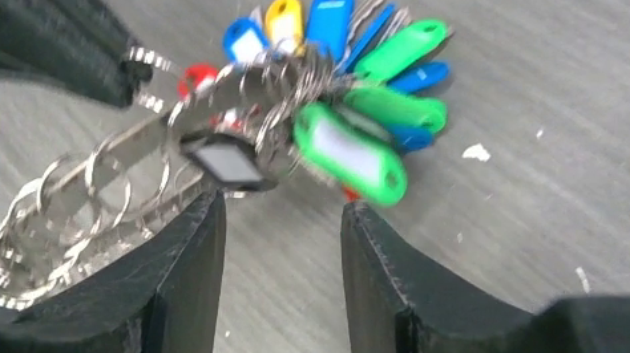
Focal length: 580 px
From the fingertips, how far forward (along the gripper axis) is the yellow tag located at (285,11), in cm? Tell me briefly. 15.1 centimetres.
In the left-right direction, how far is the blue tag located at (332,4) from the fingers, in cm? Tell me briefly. 2.3 centimetres right to line up with the blue tag located at (332,4).
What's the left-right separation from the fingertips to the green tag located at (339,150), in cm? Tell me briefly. It's 1.7 centimetres right.
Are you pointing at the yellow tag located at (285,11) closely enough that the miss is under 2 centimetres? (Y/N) N.
